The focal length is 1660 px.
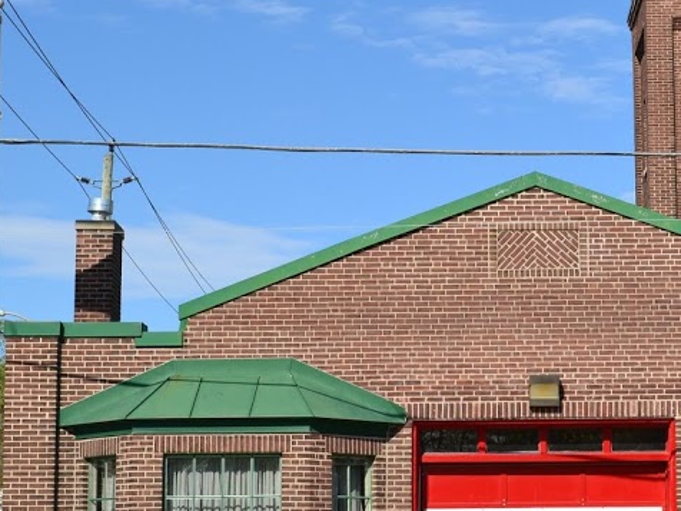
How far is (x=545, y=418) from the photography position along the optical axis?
2085 centimetres

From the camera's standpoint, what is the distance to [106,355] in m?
21.5

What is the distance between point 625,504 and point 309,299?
15.8 ft

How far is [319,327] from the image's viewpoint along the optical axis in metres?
21.2

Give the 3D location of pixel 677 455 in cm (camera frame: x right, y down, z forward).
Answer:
(424, 252, 2064)

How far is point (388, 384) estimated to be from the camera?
21020 mm

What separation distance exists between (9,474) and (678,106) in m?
21.9

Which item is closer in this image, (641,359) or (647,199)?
(641,359)

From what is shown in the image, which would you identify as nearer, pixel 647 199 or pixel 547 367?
pixel 547 367

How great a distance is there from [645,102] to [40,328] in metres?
21.7

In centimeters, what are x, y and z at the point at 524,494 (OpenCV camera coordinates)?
(234, 305, 2104)

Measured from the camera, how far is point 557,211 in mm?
21242

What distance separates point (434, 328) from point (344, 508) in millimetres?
2547

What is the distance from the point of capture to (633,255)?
21033mm

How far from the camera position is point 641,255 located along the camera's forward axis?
21.0 metres

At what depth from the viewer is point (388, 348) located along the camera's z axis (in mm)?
21103

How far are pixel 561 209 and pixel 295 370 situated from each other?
157 inches

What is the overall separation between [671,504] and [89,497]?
23.9 feet

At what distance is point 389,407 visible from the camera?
20.9 meters

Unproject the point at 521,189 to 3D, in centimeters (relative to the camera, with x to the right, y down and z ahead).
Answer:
(233, -85, 2127)
